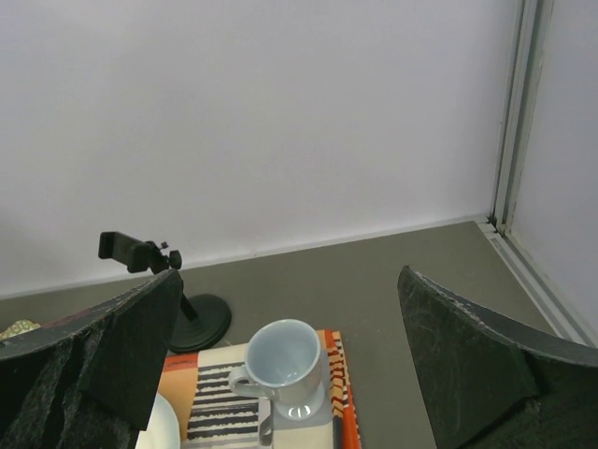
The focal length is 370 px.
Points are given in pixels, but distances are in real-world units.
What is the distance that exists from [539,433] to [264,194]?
616 mm

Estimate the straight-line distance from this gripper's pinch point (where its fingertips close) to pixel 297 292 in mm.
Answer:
469

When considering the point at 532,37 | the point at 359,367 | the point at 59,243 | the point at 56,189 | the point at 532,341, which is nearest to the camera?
the point at 532,341

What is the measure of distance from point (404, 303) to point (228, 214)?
0.574 meters

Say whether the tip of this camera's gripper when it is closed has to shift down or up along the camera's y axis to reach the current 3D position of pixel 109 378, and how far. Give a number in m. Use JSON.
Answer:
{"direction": "down", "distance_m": 0.018}

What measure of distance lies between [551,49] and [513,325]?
56.7cm

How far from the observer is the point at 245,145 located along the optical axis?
2.014 feet

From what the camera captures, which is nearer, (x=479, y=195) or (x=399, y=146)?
(x=399, y=146)

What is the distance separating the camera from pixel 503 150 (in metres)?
0.617

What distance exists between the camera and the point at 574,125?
1.545 ft

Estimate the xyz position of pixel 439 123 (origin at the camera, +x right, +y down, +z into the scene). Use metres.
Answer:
(0.232, -0.172, 0.600)

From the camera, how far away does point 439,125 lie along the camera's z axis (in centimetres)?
60.3

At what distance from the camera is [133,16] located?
505 mm

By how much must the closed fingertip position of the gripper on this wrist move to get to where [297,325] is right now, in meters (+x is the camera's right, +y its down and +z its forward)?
(0.002, 0.096, 0.283)

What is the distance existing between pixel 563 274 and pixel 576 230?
0.079m

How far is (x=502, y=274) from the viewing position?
55.6 centimetres

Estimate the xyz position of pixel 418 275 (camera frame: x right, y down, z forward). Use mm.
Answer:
(44, 18, 134)

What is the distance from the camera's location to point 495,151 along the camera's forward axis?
629mm

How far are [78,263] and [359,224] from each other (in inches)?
22.60

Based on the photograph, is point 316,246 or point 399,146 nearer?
point 399,146

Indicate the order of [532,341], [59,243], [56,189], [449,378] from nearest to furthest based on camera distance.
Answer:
1. [532,341]
2. [449,378]
3. [56,189]
4. [59,243]

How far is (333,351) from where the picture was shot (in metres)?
0.491

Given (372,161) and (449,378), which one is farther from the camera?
(372,161)

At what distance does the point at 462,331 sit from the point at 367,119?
0.543 metres

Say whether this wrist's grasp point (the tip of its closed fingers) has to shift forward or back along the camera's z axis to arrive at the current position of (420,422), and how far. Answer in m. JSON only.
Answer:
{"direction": "forward", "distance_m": 0.259}

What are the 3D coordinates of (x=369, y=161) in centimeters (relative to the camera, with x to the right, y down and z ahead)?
(12.2, -11.4, 63.4)

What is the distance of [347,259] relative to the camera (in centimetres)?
65.2
